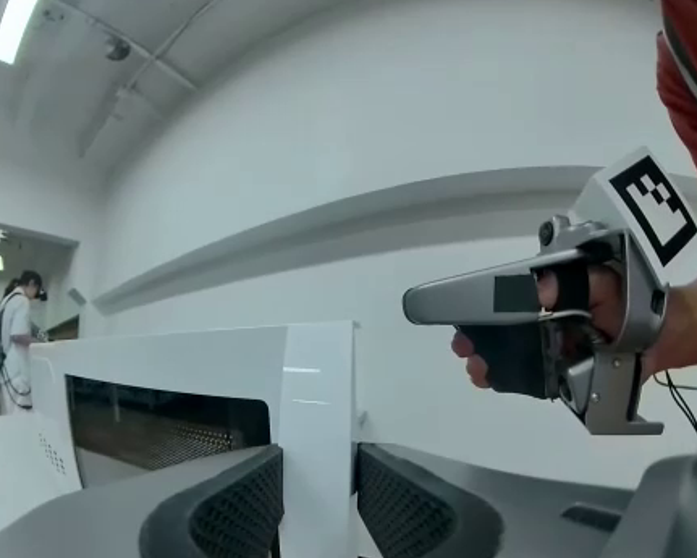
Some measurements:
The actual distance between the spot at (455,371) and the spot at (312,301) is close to 58.3 centimetres.
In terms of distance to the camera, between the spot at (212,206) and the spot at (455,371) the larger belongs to the spot at (212,206).
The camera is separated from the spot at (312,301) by 96.3 centimetres.
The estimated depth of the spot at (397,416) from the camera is 75.9 centimetres.
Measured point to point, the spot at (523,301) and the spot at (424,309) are 5.3 centimetres apart.
